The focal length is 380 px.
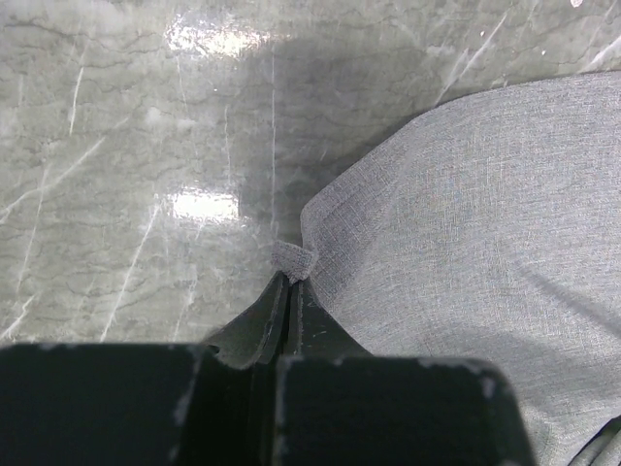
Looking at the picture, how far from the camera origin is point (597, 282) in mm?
232

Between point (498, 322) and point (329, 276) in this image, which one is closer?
point (329, 276)

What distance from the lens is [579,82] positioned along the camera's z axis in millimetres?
188

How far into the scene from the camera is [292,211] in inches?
8.02

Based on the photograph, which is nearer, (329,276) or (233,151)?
(233,151)

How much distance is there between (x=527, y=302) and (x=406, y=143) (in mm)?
128

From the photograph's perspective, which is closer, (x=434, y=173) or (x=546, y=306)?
(x=434, y=173)

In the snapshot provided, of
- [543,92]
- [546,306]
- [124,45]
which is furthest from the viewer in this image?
[546,306]

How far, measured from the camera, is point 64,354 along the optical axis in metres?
0.034

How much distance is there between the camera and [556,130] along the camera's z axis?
0.197 meters

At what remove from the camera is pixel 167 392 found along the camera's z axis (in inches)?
1.25

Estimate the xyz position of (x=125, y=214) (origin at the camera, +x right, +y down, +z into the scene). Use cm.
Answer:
(-9.5, -1.1, 19.6)

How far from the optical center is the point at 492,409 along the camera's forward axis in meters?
0.030

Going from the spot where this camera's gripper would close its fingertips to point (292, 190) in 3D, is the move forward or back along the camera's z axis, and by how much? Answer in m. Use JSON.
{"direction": "forward", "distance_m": 0.050}

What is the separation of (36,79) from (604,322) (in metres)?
0.341

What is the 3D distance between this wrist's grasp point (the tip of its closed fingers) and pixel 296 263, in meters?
0.011

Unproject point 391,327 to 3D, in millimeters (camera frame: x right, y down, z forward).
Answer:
(51, 57, 233)

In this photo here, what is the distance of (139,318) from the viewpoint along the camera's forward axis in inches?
8.74

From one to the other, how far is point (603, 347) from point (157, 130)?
29.3 centimetres

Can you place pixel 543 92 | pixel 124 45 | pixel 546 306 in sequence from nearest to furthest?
pixel 124 45 → pixel 543 92 → pixel 546 306

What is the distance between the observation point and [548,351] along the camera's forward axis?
24.1 centimetres

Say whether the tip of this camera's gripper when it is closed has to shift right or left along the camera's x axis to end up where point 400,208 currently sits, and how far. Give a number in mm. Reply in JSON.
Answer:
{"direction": "right", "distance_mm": 55}

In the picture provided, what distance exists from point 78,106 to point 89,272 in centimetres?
8.8

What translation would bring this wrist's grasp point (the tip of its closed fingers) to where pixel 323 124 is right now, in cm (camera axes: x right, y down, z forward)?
(1.3, -7.2, 3.8)

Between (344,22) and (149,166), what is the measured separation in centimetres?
11.5

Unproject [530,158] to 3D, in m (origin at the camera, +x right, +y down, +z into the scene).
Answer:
(0.119, -0.041, 0.202)

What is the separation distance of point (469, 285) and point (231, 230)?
0.469 ft
